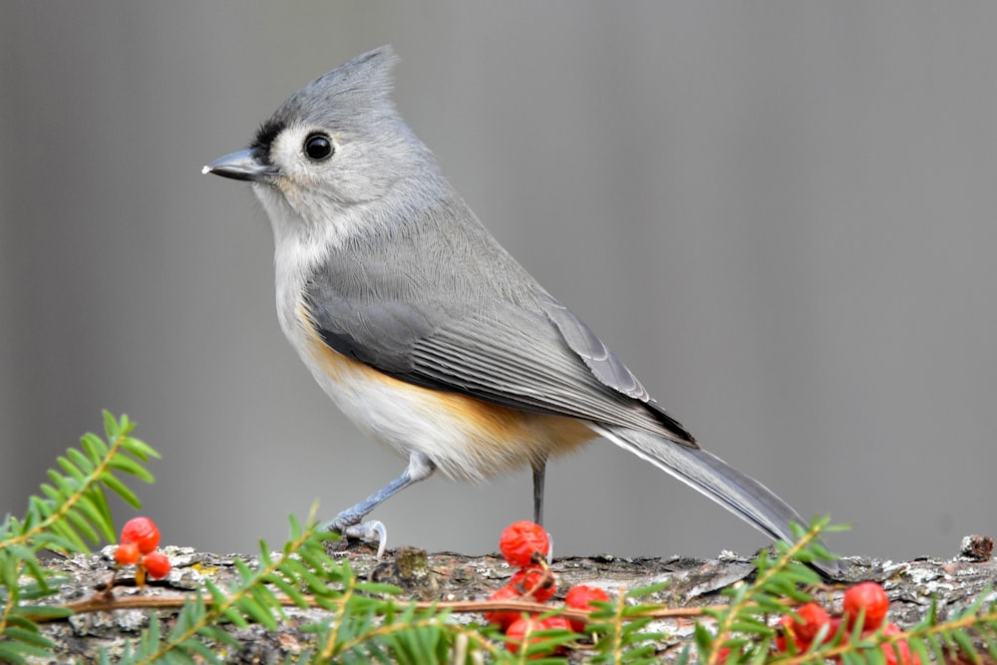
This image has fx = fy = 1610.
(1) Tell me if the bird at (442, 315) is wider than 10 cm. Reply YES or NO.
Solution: NO
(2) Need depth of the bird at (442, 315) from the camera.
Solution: about 0.316 m
